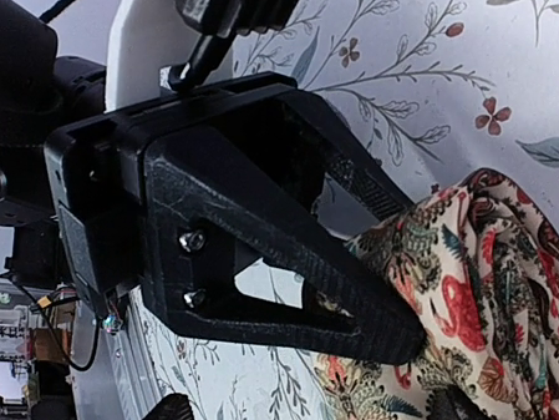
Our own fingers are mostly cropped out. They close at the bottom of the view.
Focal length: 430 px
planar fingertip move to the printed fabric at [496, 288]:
Right: 3.8 cm / up: 3.5 cm.
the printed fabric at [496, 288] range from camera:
8.1 cm.
